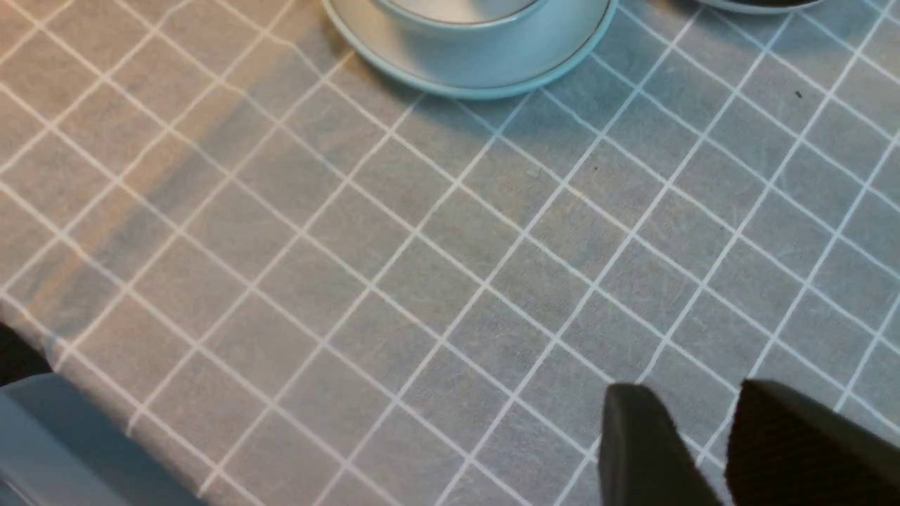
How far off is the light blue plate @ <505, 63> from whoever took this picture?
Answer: 14.3 in
